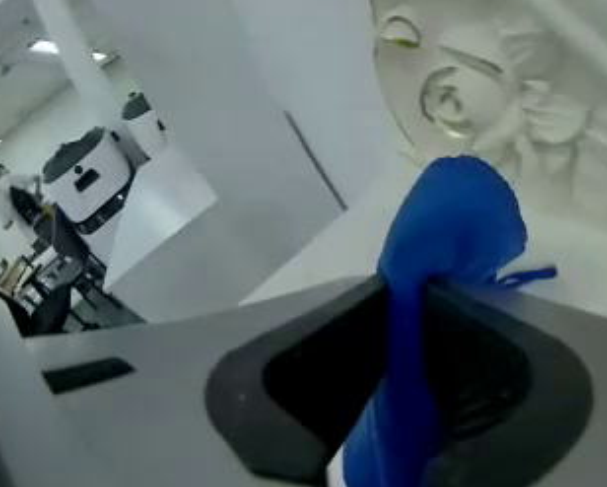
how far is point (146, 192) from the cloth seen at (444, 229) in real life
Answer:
approx 120 centimetres
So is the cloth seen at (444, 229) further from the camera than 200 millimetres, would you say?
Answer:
Nope.
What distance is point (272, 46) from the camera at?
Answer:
48 centimetres.
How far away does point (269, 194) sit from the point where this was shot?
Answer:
That's 77 centimetres.
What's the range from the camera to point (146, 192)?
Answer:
Somewhere near 112 centimetres.
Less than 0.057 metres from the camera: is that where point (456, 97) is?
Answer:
Nope.
